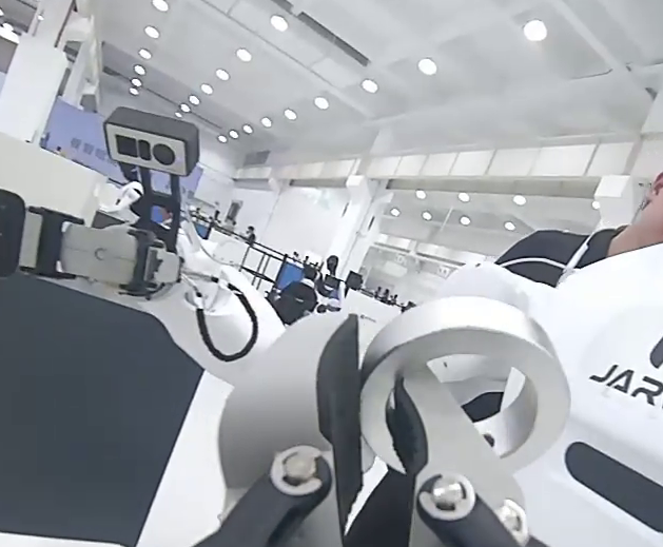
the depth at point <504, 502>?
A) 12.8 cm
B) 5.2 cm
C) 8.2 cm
C
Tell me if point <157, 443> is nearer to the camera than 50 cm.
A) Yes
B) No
B
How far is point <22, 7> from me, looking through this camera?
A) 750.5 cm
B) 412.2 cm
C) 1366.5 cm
A
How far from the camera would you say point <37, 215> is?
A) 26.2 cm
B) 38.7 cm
B
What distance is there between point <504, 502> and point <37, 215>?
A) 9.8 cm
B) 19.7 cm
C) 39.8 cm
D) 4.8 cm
C
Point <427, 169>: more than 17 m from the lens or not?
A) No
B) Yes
A
